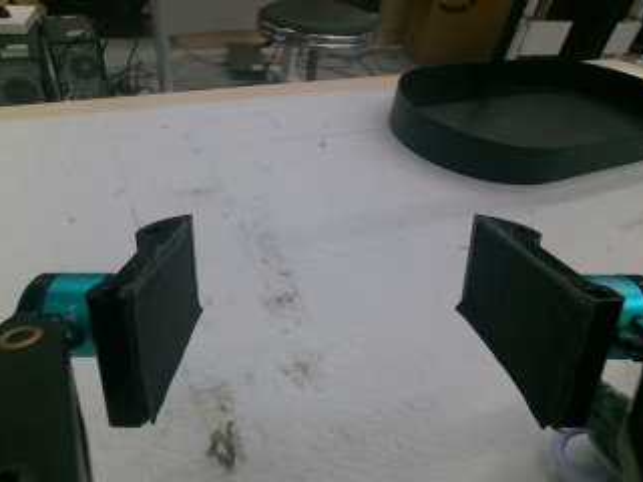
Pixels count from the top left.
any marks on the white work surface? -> brown smudges and faint blue lines
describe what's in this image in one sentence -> An open gripper with two black pads is over a stained white table with a dark rounded tray at the upper right, and a stool, cables and computers are in the background.
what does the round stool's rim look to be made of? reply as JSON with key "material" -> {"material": "metal"}
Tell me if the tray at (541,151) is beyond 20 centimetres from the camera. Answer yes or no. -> yes
